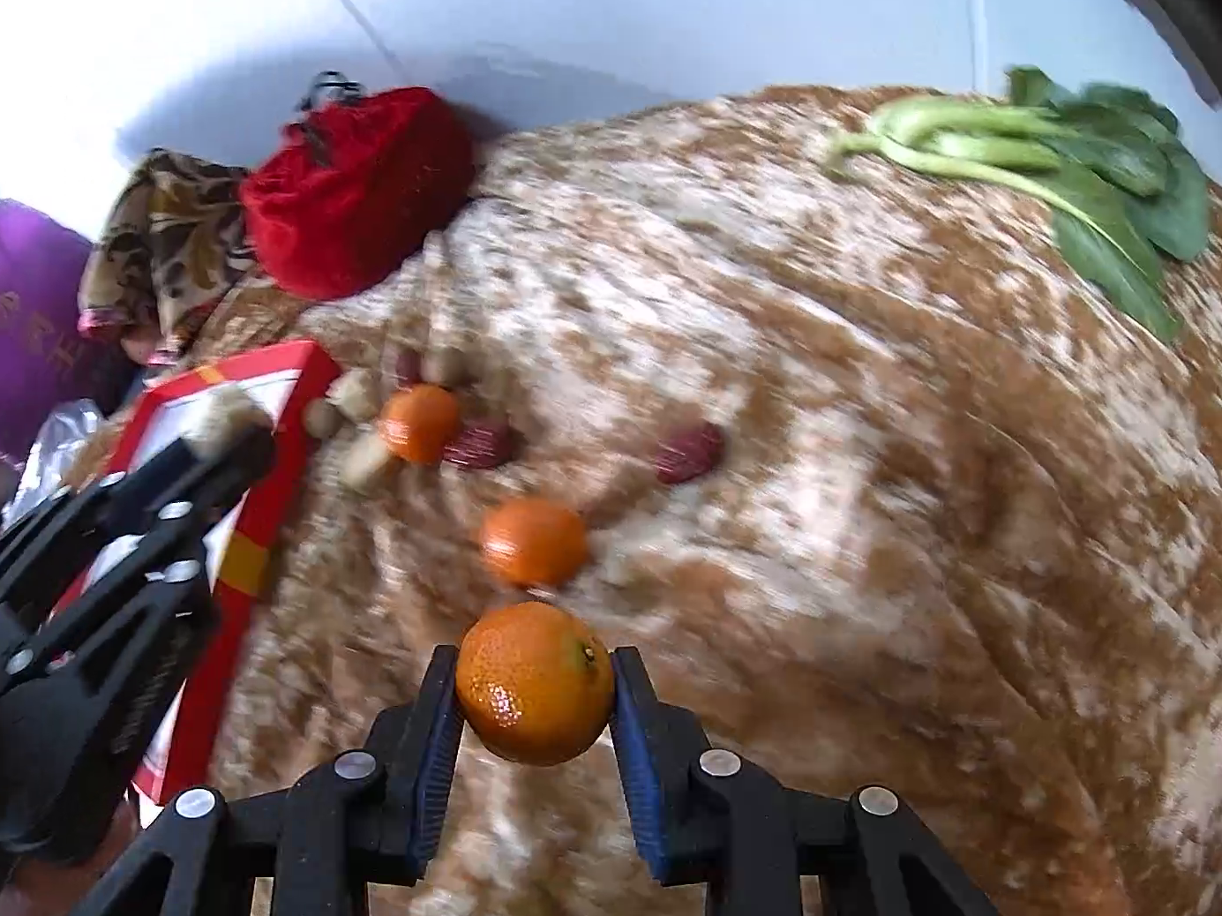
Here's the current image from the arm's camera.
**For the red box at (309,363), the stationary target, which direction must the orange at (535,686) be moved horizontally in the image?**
left

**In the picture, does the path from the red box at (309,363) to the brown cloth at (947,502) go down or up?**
down

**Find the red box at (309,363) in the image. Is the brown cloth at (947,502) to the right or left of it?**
right

